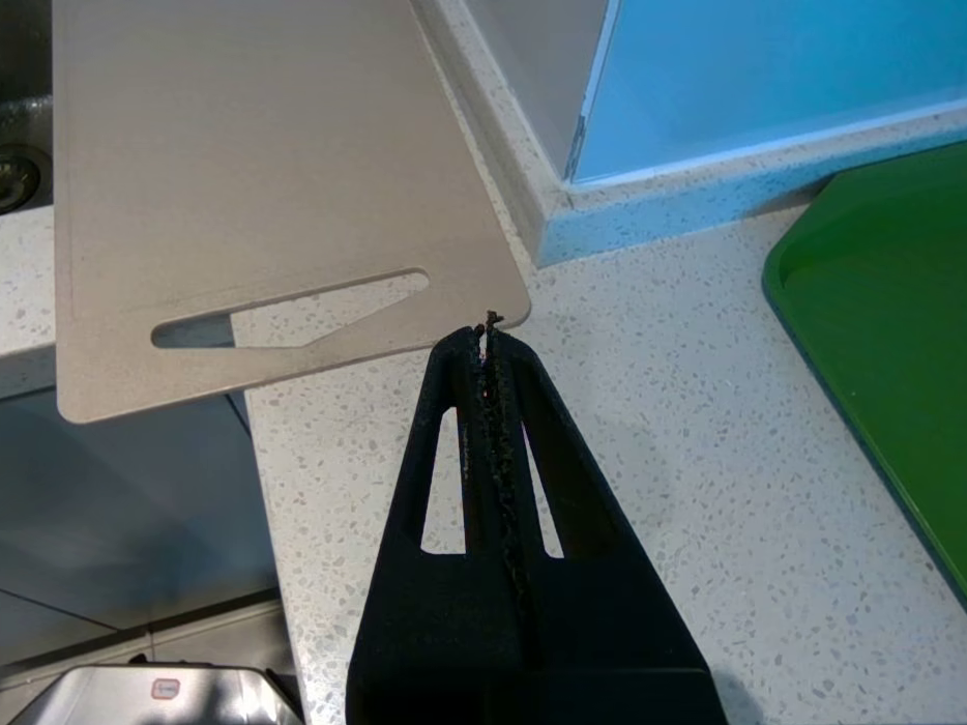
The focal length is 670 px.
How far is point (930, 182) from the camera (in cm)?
37.1
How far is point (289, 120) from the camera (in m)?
0.42
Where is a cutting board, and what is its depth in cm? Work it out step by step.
Location: (270, 182)
Edge pixels: (56, 211), (490, 204)
Apparent span = √((490 - 56)² + (211 - 204)²) = 434 px
Physical span ≈ 25.3 cm
Distance = focal length · physical span / apparent span = 670 · 25.3 / 434 = 39.1 cm
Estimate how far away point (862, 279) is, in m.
0.38
